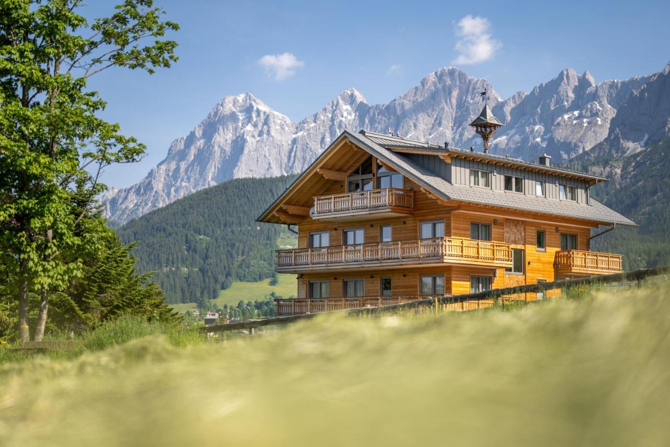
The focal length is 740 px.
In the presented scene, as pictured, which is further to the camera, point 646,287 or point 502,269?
point 502,269

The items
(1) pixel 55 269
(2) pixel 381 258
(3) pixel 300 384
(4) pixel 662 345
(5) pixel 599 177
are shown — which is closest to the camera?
(4) pixel 662 345

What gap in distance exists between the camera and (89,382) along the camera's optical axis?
10805 millimetres

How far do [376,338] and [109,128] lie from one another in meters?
19.4

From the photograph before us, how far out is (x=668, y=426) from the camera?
213 inches

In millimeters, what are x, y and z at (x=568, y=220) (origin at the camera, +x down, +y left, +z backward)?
(-154, -13721, -43188)

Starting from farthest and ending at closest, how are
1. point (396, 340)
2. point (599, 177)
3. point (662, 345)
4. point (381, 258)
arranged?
point (599, 177) > point (381, 258) > point (396, 340) > point (662, 345)

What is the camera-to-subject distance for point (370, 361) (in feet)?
27.4

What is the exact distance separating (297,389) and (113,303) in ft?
128

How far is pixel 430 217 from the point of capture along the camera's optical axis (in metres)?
38.1

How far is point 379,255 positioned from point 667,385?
31.9 m

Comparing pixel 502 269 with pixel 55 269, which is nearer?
pixel 55 269

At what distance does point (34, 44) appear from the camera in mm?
26453

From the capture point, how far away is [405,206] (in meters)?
38.2

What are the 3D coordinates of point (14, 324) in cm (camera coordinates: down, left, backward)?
(543, 1723, -3953)

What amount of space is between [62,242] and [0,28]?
8119 mm

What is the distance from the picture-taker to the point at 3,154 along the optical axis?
25.1m

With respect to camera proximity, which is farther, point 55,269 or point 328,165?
point 328,165

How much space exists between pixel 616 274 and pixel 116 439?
936 cm

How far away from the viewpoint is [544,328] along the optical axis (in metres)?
8.62

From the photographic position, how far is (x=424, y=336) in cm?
938

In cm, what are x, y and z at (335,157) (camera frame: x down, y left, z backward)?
(-369, -1, -4144)

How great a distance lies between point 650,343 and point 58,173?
22574 mm
